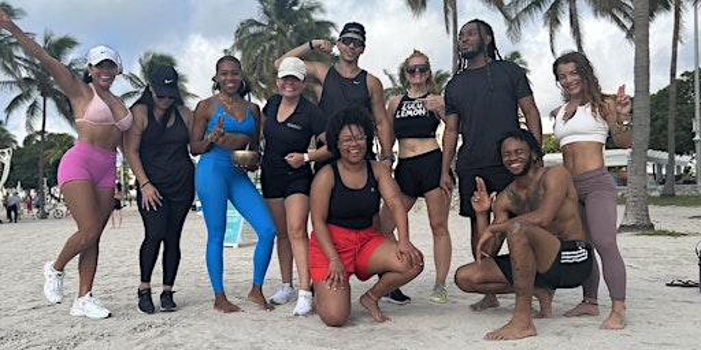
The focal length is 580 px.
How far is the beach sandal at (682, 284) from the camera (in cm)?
564.5
